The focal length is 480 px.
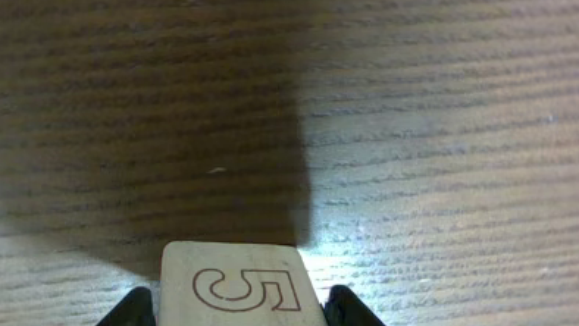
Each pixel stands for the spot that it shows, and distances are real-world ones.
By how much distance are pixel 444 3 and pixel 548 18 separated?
0.023m

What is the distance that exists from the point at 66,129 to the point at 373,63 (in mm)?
61

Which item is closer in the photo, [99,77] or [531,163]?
[99,77]

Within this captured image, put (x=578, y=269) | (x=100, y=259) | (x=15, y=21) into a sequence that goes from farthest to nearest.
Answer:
1. (x=578, y=269)
2. (x=100, y=259)
3. (x=15, y=21)

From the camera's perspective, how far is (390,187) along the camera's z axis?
4.23 inches

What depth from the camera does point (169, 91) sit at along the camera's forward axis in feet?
0.292

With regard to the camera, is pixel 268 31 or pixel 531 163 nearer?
pixel 268 31

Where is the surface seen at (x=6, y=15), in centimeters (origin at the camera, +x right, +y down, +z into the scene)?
(-5.0, -2.6, 7.8)

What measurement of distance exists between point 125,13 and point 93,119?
0.069 ft

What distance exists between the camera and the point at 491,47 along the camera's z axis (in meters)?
0.100

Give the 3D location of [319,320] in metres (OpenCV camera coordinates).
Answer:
(0.005, 0.027, 0.084)

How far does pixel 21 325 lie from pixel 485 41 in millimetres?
116

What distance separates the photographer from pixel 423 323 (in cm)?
12.5

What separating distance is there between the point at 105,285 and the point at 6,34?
0.183 feet

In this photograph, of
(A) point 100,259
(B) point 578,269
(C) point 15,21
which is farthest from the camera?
(B) point 578,269

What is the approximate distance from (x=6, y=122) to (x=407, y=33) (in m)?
0.079

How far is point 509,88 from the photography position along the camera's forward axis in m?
0.104

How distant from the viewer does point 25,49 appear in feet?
0.264

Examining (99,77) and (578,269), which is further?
(578,269)

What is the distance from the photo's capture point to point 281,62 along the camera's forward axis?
92mm

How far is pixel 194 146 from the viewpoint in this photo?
9.4cm

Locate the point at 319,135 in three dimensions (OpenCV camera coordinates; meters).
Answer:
(0.006, -0.006, 0.099)

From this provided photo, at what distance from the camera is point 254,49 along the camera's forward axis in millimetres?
90
